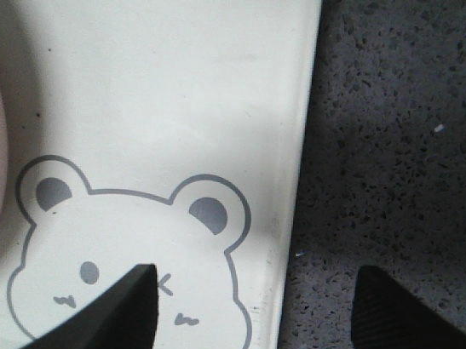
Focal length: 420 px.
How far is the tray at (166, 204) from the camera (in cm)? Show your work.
Physical size ≈ 12.4 cm
Endpoints: (5, 204), (293, 204)
Size in the image = 293 − 5 = 288 px
Distance = focal length × physical size / size in the image = 420 × 12.4 / 288 = 18.1 cm
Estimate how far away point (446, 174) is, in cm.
15.1
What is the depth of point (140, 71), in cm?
16.4
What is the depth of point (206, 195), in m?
0.171
